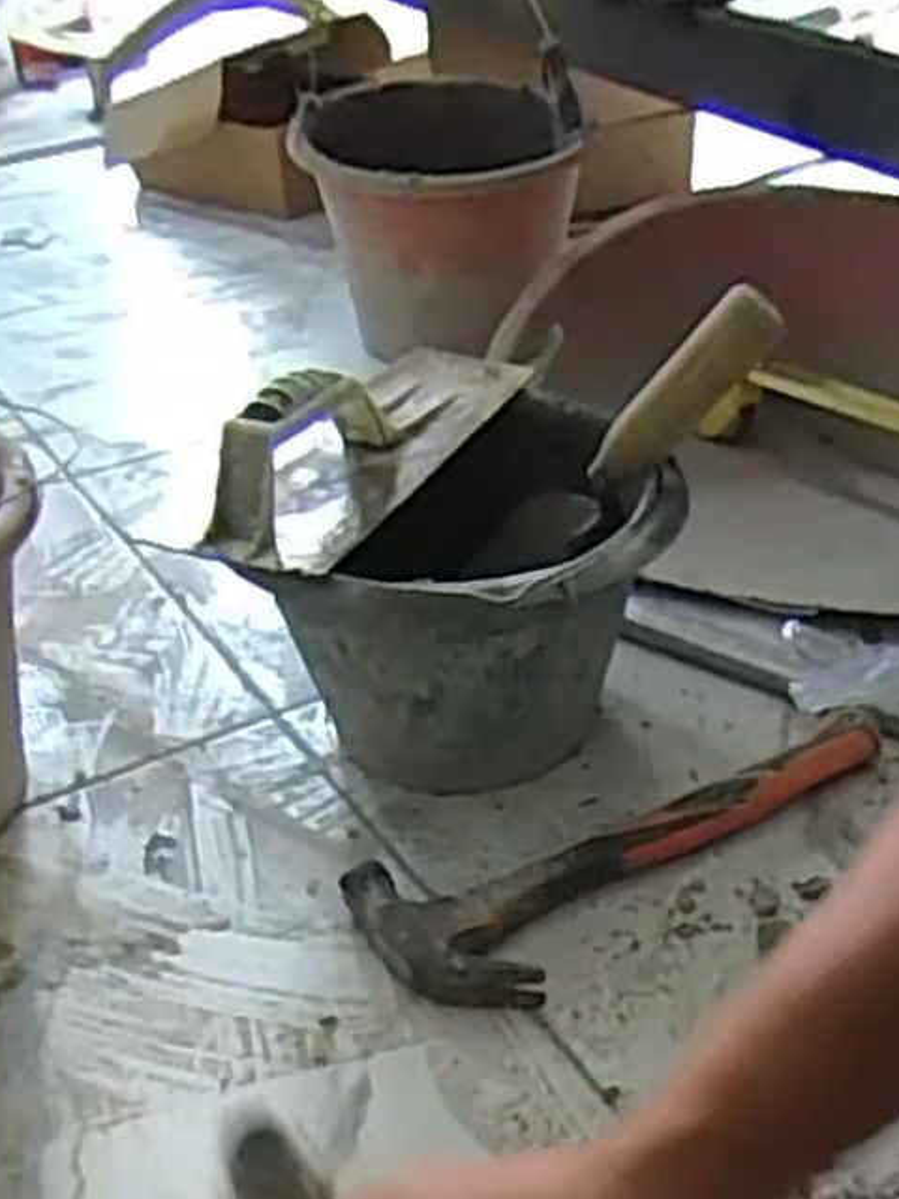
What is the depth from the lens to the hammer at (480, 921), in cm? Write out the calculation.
Edge pixels: (350, 915), (879, 752)
Real size across the view ≈ 30.7 cm
Apparent size = √((879 - 350)² + (915 - 752)²) = 554 px
Focal length ≈ 1360 px
Distance from the camera = focal length · real size / apparent size = 1360 · 30.7 / 554 = 75.4 cm
